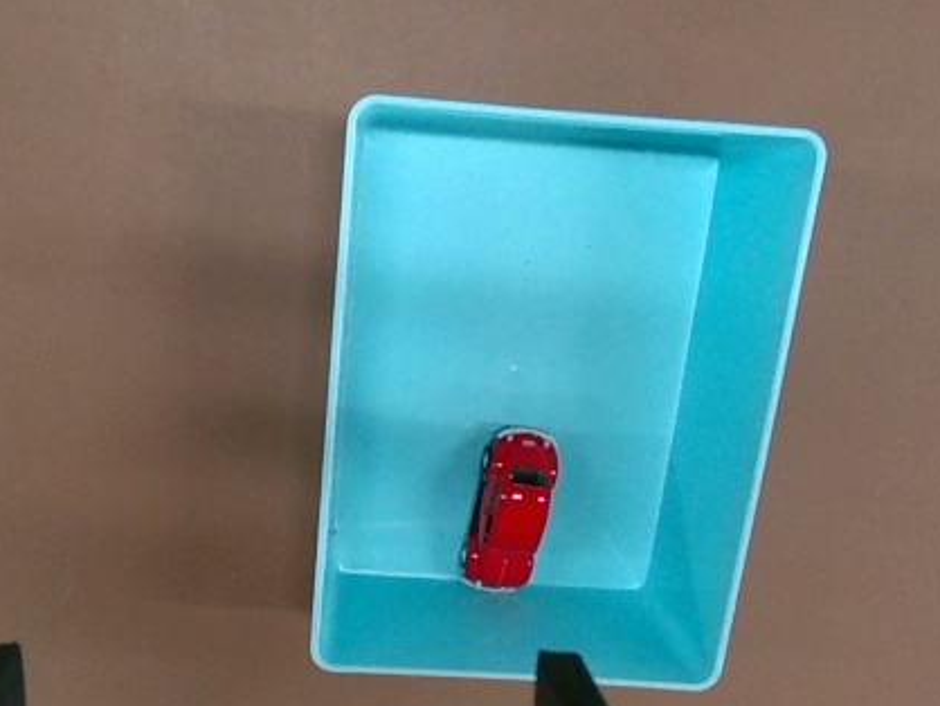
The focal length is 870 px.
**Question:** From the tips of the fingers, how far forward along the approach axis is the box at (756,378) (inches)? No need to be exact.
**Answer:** 13 in.

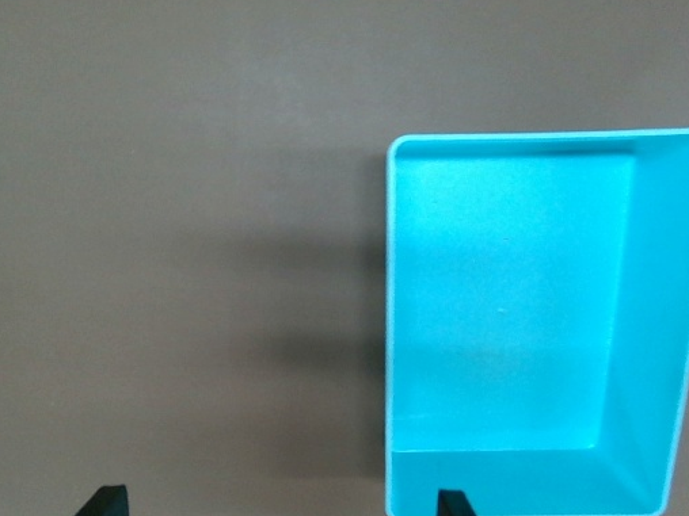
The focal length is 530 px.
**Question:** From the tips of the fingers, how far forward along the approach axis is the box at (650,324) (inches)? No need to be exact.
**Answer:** 12 in.

